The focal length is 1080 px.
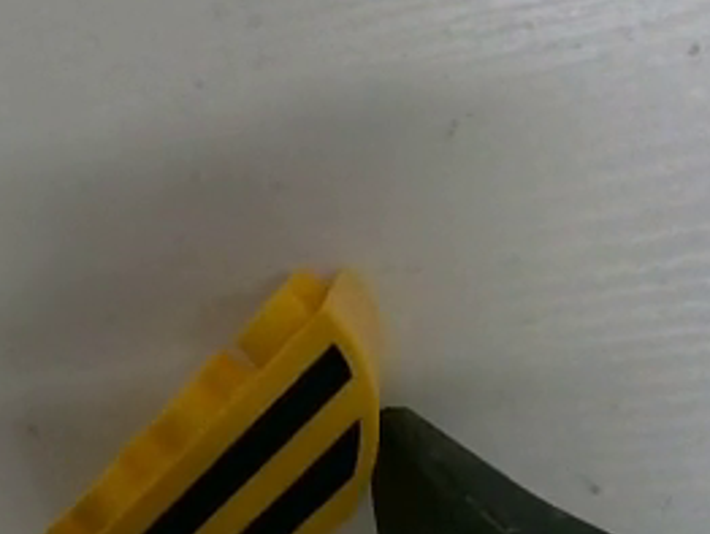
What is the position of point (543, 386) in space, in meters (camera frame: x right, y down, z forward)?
(0.025, 0.016, 0.152)

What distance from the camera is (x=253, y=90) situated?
0.488 ft

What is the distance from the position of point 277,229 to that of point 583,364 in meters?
0.04

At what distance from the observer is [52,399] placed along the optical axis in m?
0.16

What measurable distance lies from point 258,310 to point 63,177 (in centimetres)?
3.4

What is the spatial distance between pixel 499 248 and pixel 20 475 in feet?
0.26

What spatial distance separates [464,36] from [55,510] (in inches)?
3.61

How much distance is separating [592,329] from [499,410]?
0.054 ft

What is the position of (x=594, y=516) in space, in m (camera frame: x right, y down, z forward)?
(0.032, 0.034, 0.154)

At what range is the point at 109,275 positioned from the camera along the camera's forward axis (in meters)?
0.15

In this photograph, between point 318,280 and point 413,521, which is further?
point 318,280

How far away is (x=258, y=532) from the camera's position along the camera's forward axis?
0.13 m

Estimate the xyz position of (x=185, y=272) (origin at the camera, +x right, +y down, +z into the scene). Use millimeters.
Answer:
(-24, 1, 153)

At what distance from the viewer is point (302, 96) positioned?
148mm

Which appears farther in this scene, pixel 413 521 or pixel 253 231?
pixel 253 231

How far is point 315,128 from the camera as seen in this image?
14.9 cm

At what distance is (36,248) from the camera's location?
15.4cm

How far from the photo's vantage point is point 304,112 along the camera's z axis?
5.86 inches

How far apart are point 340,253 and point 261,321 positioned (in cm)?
1.8

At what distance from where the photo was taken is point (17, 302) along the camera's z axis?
15.6 cm
